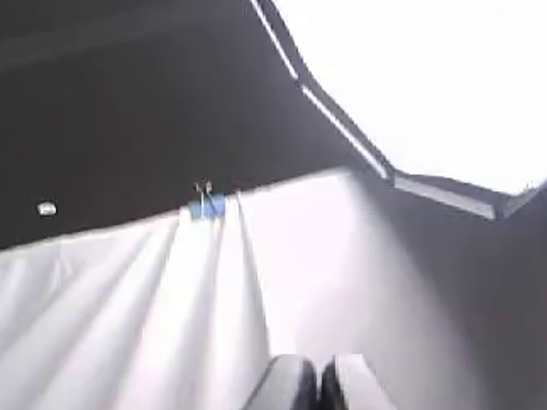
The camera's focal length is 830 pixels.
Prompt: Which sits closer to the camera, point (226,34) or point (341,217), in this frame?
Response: Point (341,217).

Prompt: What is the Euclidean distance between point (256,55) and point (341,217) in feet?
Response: 5.7 ft.

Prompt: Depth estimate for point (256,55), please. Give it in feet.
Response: 8.6 ft.

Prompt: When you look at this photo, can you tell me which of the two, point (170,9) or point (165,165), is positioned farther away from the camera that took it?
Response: Point (165,165).

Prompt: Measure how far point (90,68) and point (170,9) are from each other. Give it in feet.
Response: 1.1 ft.

